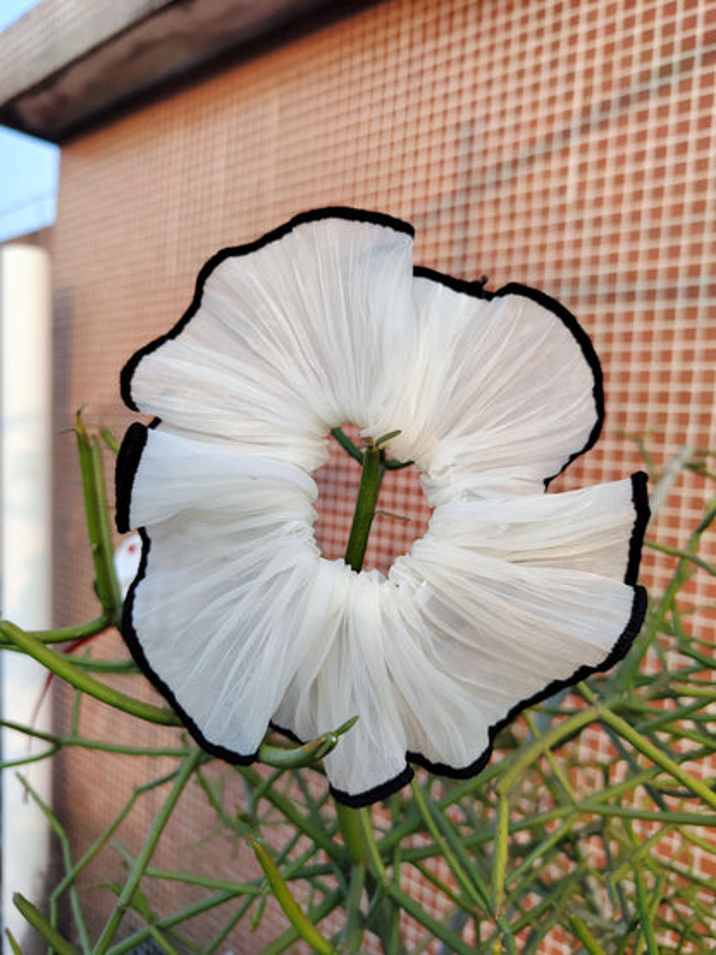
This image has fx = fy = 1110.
From the image, the width of the sheer ruffle scrunchie is estimated at 14.8 centimeters.
The distance separating the sheer ruffle scrunchie at 257,503 and the green plant stem at 98,522 is roughly 5.8 centimeters.
The range from the camera to the sheer ruffle scrunchie is 28.2 centimeters.
The range from the camera to the green plant stem at 98,522 is 31.5 centimeters.
